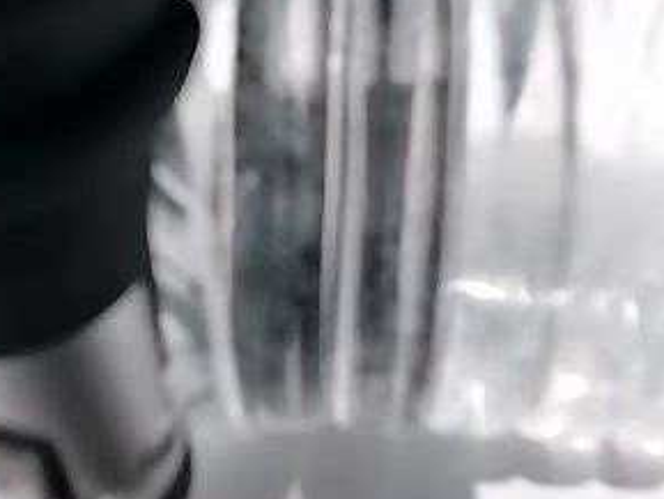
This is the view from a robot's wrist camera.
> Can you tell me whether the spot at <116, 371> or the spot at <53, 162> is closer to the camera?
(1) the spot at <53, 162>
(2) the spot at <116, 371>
(1)
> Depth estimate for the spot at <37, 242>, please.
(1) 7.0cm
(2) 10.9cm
(1)
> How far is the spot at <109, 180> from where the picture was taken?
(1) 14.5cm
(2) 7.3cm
(2)
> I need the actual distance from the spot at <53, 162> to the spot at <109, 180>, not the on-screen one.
0.7cm
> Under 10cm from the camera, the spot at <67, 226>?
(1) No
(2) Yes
(2)
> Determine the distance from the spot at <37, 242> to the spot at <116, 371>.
2.3cm
